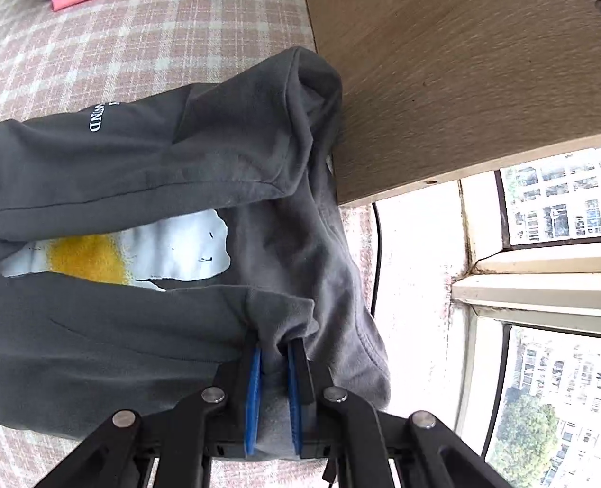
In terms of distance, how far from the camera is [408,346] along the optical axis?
228mm

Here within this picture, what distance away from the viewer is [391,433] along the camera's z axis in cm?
6.4

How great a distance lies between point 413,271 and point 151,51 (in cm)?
29.1

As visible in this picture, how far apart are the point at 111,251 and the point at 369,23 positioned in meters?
0.22

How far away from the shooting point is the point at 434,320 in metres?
0.24

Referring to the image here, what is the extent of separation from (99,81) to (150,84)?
0.05 metres

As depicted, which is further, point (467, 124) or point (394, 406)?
point (394, 406)

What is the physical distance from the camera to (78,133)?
14.2cm

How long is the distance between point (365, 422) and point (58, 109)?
10.97 inches

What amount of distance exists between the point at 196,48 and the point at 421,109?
188 mm

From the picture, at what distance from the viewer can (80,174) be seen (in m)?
0.14

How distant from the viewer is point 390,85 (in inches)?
5.63

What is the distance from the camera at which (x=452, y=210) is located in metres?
0.25

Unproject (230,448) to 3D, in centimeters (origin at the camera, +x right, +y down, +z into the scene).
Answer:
(-1.7, 5.2, 6.0)

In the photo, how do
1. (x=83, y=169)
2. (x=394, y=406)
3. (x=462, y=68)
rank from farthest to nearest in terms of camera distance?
(x=394, y=406), (x=83, y=169), (x=462, y=68)

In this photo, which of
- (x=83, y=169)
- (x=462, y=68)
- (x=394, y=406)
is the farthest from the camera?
(x=394, y=406)

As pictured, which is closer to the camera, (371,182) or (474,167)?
(474,167)

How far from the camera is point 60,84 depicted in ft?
0.51

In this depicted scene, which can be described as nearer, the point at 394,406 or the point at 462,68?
the point at 462,68

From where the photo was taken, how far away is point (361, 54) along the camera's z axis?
15.7 cm

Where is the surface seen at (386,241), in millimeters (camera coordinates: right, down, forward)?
(69, -3, 229)

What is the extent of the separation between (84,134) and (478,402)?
0.43 meters

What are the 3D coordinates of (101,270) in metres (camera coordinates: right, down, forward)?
(-0.121, 0.015, 0.148)
